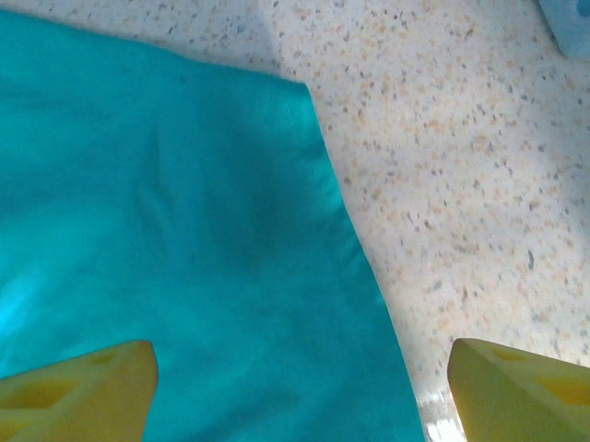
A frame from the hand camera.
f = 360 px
How far back from the lens is point (92, 157)? Report lengths in cm. Leave out the unit.
Answer:
16.6
the camera and point (505, 103) less than 36 cm apart?
Answer:
yes
What depth would a depth sensor at the camera report for point (383, 245)? Report lengths in cm. Leave out the unit.
Answer:
16.1
Work out how far point (556, 334) is from the camera's viewpoint. Report lengths in cm. Leave out the unit.
Answer:
15.5
So how far away from us is point (226, 247) in this picture? Report lengths in cm. Leave out the unit.
Answer:
16.3
how far is it point (226, 247) to point (556, 334)
Report lengths in cm. Leave out the unit.
Answer:
14.9
